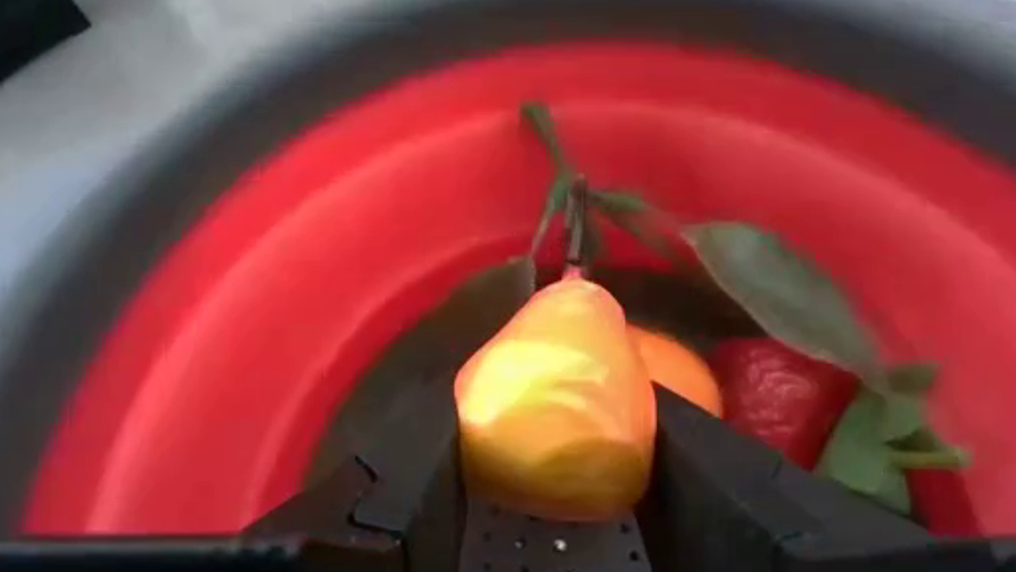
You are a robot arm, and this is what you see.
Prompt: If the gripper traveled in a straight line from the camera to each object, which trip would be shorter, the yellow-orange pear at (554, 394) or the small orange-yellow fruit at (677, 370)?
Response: The yellow-orange pear

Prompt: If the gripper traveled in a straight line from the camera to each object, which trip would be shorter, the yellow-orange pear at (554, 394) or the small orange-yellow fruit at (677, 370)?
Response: The yellow-orange pear

